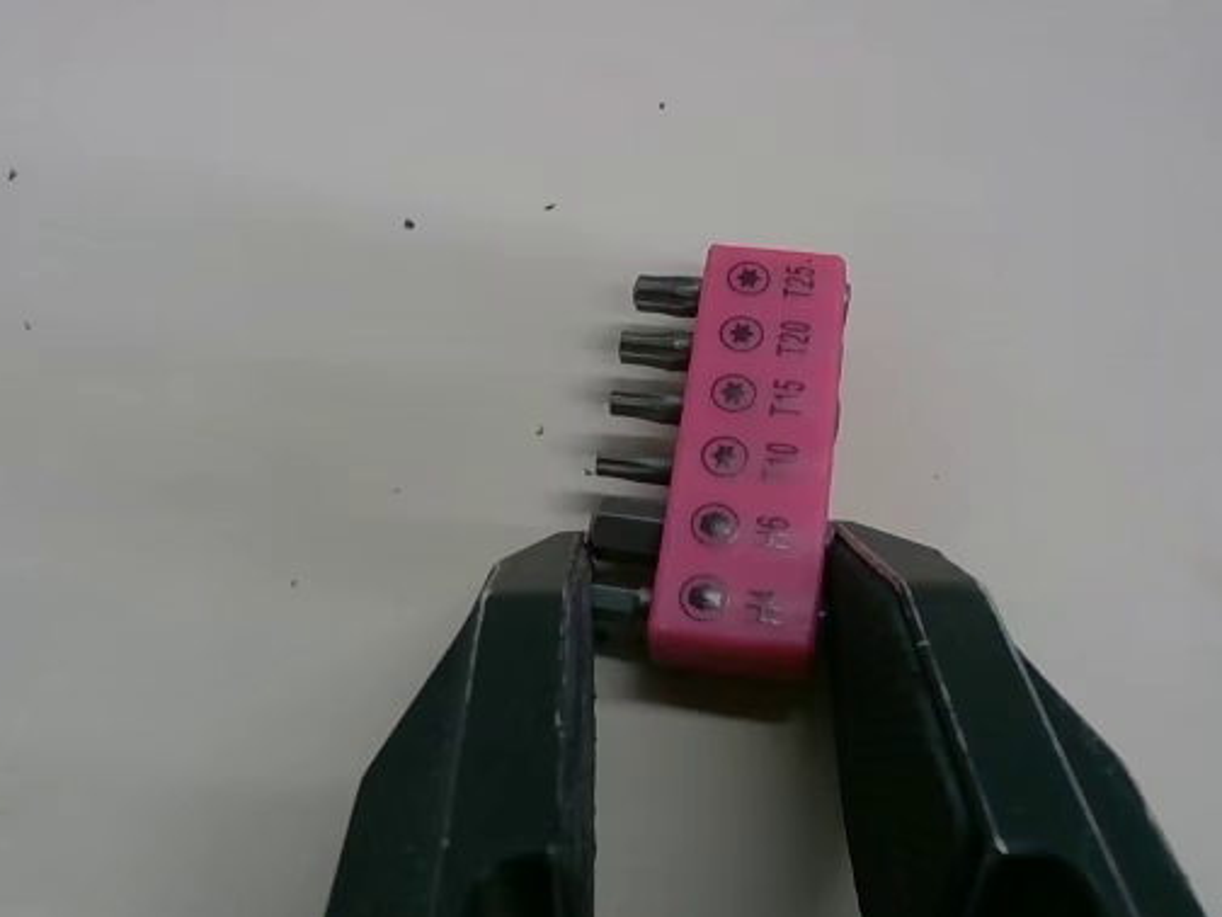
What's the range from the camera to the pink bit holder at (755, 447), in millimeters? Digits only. 94
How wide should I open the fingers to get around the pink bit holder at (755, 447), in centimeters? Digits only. 1.5
